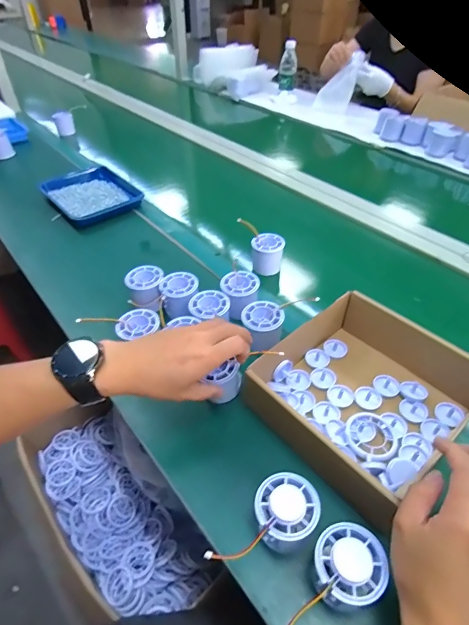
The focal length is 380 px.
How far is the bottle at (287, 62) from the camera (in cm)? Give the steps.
Endpoints: (292, 39), (285, 90)
Actual size ~ 19.0 cm
Size in the image = sqrt((292 - 285)**2 + (90 - 39)**2) = 51 px
Distance from the camera = focal length * actual size / size in the image = 380 * 19.0 / 51 = 141.6 cm
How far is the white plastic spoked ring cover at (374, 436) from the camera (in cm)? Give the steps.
Endpoints: (346, 438), (397, 438)
Actual size ~ 5.7 cm
Size in the image = 397 - 346 = 51 px
Distance from the camera = focal length * actual size / size in the image = 380 * 5.7 / 51 = 42.5 cm
